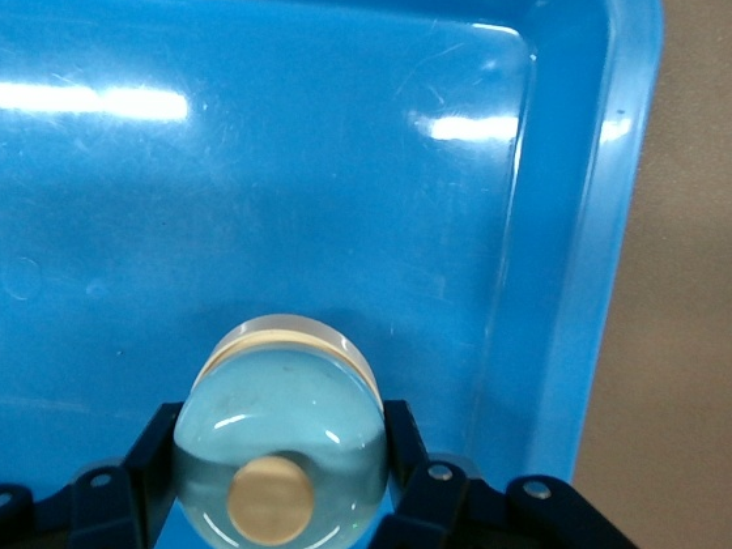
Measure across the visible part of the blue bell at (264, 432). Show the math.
True size ≈ 5.2 cm
Edges: (174, 432), (384, 432)
Size in pixels = 384 − 174 = 210 px
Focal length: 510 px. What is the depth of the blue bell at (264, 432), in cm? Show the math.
Distance from the camera = focal length × true size ÷ size in pixels = 510 × 5.2 ÷ 210 = 12.6 cm
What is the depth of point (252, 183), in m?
0.17
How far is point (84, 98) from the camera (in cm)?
17.7
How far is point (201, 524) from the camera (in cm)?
12.1
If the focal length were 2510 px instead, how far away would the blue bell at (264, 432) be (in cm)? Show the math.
Distance from the camera = focal length × true size ÷ size in pixels = 2510 × 5.2 ÷ 210 = 62.2 cm
